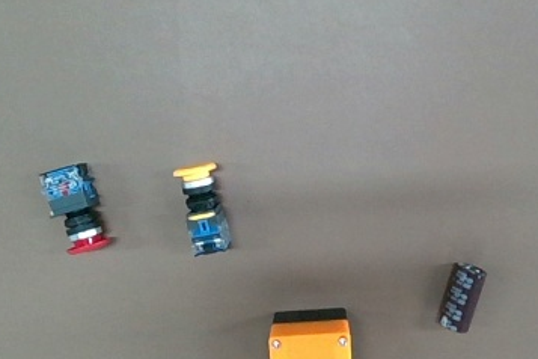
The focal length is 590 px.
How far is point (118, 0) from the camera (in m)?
0.515
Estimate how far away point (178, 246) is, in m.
0.556
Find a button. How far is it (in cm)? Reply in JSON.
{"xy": [71, 207], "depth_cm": 51.7}
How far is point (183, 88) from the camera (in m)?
0.531
